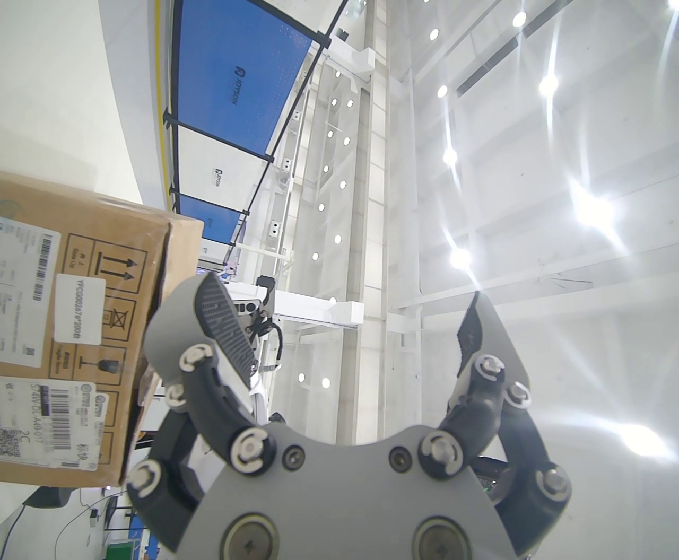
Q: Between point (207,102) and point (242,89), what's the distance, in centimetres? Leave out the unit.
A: 41.7
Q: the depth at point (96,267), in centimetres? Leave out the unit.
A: 16.7
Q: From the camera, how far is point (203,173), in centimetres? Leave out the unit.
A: 322.5
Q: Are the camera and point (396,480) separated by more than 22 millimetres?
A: Yes.
